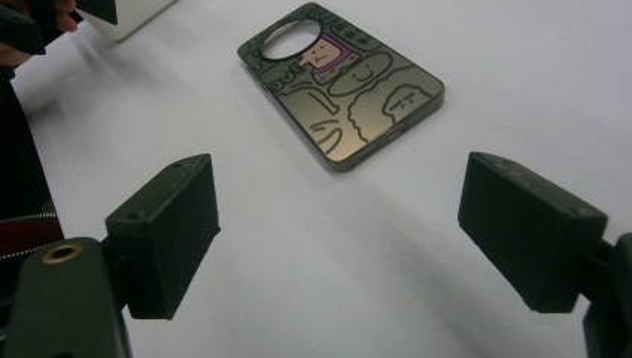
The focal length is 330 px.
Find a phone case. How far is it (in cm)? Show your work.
Location: (343, 79)
Edge pixels: (291, 118), (381, 42)
Size in the image = √((381 - 291)² + (118 - 42)²) = 118 px
Real size ≈ 7.9 cm
Distance = focal length × real size / size in the image = 330 × 7.9 / 118 = 22.1 cm
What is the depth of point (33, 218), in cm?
28.2
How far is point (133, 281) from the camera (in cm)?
7.0
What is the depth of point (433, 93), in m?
0.176
